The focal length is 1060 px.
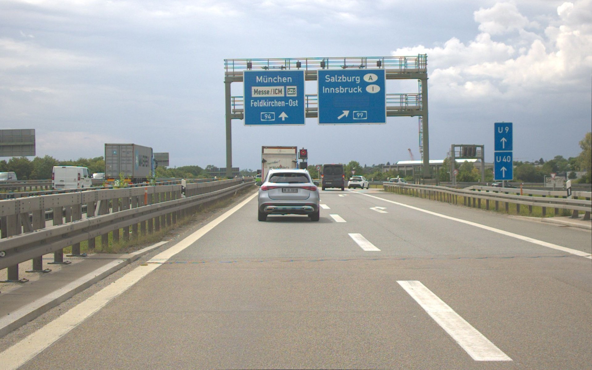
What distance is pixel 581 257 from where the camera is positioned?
60.6ft

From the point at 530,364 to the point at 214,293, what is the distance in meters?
5.37

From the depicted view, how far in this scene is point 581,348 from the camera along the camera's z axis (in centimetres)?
908

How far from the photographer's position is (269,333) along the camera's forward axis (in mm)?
9776

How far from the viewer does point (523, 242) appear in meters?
22.4

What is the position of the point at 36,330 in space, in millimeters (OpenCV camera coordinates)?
(-2411, 1392, 9900)

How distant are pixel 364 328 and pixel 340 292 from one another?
2.77 metres

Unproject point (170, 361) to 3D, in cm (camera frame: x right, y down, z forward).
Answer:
(-98, 142, 837)

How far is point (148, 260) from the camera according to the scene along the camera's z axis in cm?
1756

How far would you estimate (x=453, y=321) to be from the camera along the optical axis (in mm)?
10717

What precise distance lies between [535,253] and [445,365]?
462 inches

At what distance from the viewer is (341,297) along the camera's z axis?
12.6m

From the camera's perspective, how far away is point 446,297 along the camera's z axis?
12.6 meters

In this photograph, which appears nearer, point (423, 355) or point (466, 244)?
point (423, 355)

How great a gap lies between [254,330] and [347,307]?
187cm

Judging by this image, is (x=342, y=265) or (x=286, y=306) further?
(x=342, y=265)

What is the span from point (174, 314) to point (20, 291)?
7.77 ft

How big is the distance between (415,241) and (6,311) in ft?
43.7

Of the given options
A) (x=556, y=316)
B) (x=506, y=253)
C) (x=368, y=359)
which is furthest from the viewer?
(x=506, y=253)

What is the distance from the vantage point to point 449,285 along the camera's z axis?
1384 centimetres

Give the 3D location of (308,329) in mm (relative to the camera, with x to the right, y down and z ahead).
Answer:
(137, 1399, 10061)

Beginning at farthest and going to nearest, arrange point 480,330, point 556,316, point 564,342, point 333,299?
point 333,299 > point 556,316 > point 480,330 > point 564,342
